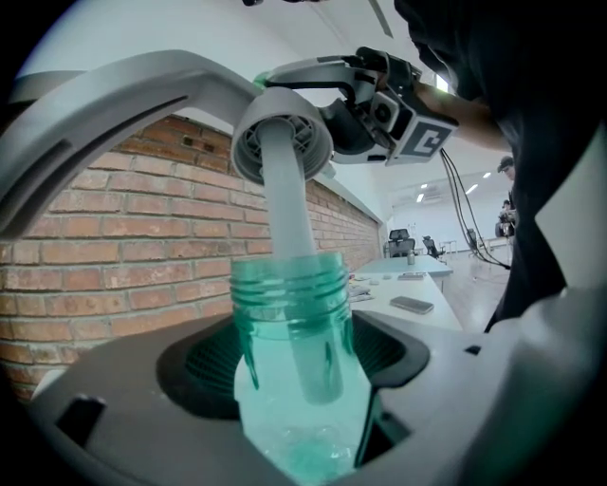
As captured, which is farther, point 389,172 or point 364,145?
point 389,172

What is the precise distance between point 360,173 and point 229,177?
146.3cm

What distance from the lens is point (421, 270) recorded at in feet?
3.067

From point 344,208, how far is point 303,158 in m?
1.282

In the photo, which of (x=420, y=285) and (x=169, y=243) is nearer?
(x=169, y=243)

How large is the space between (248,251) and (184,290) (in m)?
0.236

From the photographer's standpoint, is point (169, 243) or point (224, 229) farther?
point (224, 229)

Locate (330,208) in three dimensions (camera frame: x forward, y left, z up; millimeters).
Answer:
(1052, -225, 252)

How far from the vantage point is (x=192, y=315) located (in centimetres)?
30.8

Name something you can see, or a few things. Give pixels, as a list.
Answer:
- clear teal spray bottle (292, 312)

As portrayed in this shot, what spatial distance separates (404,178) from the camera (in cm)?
235.7

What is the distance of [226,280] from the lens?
1.336 feet

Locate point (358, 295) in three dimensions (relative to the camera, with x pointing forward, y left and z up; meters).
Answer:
(0.578, -0.250, -0.235)

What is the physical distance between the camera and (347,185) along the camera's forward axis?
1015mm

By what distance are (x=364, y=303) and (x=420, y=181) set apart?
305.6 cm

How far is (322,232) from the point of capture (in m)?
0.911

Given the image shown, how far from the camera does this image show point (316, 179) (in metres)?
0.852

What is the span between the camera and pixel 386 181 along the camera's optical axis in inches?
99.60
